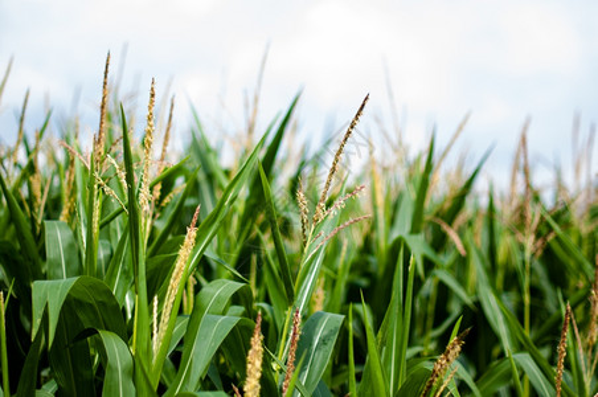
### depth of the green leaf at x=222, y=208
a) 3.4 metres b) 1.6 metres c) 7.1 metres d) 0.8 metres
b

